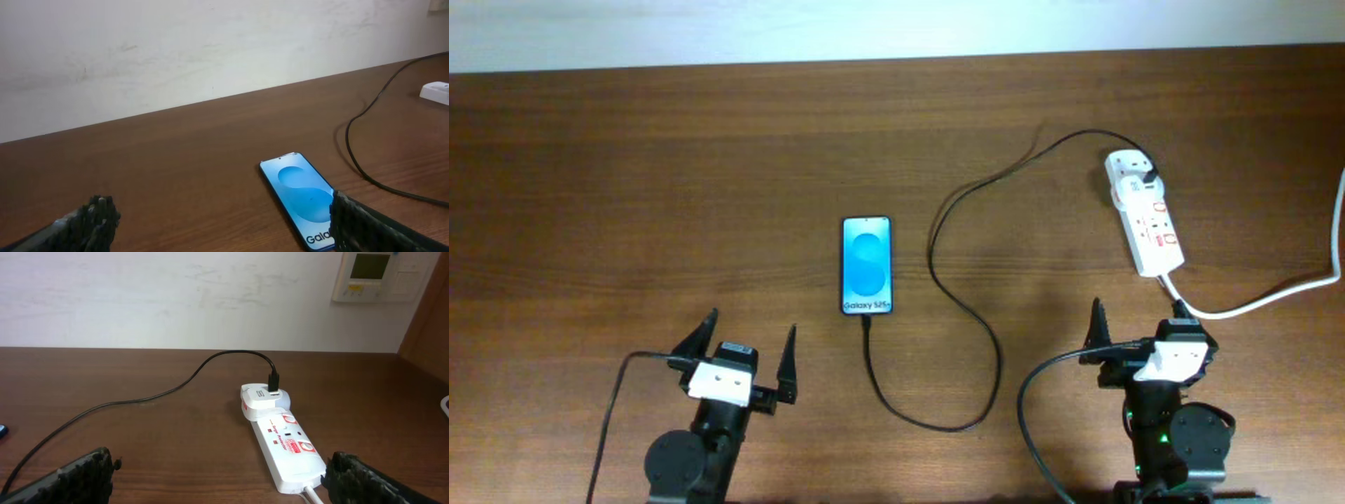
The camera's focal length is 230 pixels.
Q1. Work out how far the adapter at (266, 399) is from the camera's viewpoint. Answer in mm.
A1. 332 millimeters

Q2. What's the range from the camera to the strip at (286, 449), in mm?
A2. 291 millimeters

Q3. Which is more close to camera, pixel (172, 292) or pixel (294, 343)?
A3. Pixel (172, 292)

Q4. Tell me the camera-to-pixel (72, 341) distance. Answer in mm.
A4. 590 millimeters

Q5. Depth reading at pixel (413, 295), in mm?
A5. 580 millimeters

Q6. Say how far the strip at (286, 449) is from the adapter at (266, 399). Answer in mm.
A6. 74 millimeters

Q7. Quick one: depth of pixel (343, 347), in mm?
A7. 649 millimeters

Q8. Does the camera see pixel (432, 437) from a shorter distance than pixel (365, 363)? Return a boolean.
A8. True

